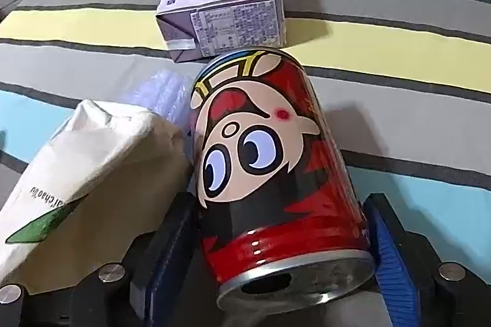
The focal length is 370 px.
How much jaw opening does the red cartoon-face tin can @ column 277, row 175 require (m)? 0.044 m
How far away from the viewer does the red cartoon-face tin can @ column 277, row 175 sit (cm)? 9.3 cm
